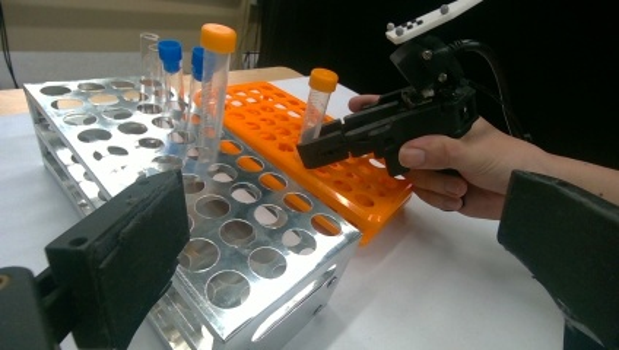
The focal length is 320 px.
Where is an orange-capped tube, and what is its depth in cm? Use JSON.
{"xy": [323, 78], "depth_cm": 23.4}
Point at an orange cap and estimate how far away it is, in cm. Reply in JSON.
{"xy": [218, 38], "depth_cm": 18.6}
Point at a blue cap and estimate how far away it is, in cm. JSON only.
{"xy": [171, 47], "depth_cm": 22.3}
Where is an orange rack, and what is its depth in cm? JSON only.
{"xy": [354, 185], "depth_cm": 27.5}
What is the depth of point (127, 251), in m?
0.063
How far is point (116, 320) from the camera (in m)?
0.060
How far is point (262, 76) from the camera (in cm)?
63.3
